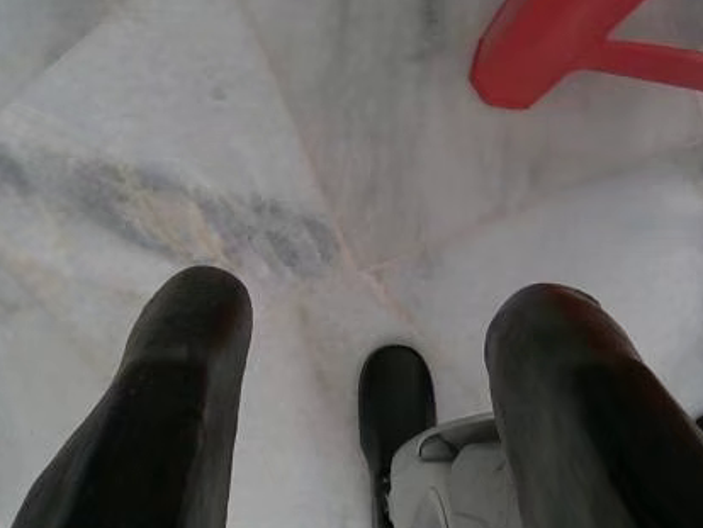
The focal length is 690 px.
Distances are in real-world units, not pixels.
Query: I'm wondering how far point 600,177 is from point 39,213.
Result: 0.550 m
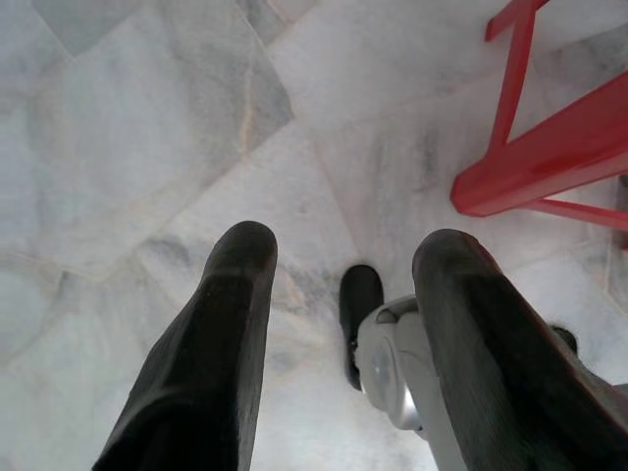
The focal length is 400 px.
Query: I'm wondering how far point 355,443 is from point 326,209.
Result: 0.388 m
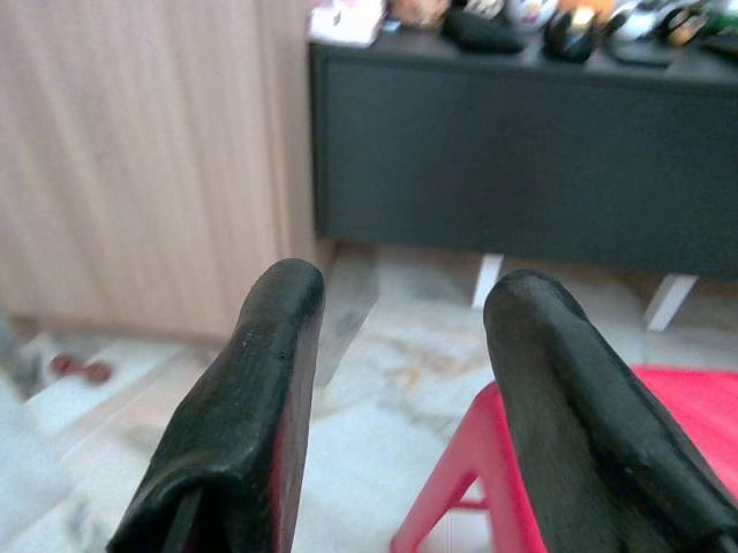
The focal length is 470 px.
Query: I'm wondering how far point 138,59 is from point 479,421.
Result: 0.571 m
